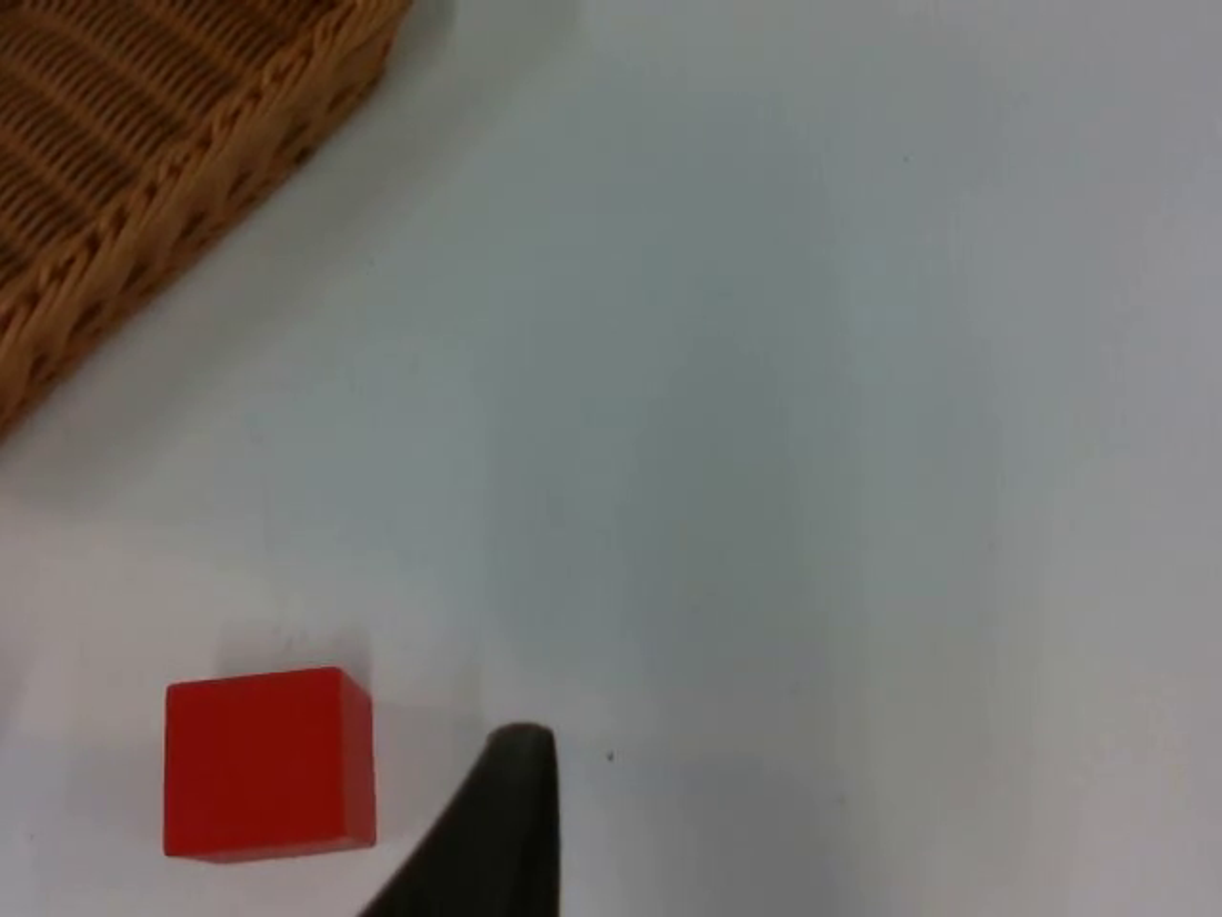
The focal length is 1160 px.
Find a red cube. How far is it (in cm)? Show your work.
Pixel: (270, 759)
Edges: (162, 768), (372, 761)
Span in the image = sqrt((372 - 162)**2 + (768 - 761)**2) = 210 px
True span ~ 6.1 cm
Distance = focal length * true span / span in the image = 1160 * 6.1 / 210 = 33.7 cm
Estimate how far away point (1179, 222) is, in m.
0.45
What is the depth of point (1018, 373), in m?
0.42
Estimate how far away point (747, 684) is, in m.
0.38
